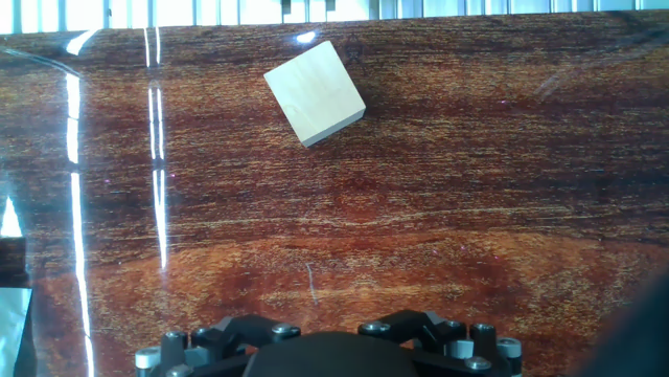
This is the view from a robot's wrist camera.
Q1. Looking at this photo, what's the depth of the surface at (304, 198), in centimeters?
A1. 42.4 centimeters

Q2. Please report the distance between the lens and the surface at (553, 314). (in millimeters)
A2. 427 millimeters

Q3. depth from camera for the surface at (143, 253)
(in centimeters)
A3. 42.0 centimeters

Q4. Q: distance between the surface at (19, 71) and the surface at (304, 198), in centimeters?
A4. 27.6 centimeters

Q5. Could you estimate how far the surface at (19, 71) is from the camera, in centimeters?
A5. 41.9 centimeters

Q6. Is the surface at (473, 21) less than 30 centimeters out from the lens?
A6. no

